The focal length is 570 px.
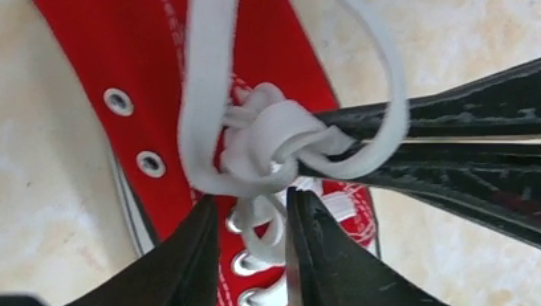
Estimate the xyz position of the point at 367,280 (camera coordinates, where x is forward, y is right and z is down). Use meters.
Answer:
(0.091, 0.015, 0.020)

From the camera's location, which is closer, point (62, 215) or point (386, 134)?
point (386, 134)

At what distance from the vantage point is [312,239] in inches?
4.35

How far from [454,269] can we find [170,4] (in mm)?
251

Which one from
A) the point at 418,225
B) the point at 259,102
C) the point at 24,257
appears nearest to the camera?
the point at 259,102

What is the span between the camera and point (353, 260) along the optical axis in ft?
0.325

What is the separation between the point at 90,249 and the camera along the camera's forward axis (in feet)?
0.621

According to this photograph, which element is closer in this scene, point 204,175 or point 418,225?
point 204,175

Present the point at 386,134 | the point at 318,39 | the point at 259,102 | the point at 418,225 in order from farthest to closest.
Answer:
the point at 418,225, the point at 318,39, the point at 259,102, the point at 386,134

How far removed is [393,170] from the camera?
0.411ft

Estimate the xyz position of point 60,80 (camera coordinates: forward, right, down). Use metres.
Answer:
(0.171, -0.064, -0.022)

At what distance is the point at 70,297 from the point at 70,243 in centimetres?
1.9

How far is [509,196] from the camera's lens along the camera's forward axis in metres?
0.110

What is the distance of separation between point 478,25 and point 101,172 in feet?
0.672

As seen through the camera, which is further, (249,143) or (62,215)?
(62,215)

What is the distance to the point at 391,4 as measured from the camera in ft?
0.820

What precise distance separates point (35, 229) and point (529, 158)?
0.141m

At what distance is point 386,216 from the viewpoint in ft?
0.912

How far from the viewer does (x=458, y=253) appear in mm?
322

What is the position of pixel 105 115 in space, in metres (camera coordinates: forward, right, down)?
(0.145, -0.042, -0.010)

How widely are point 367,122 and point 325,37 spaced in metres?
0.109

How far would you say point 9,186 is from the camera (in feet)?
0.554

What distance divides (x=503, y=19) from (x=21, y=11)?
0.244 metres
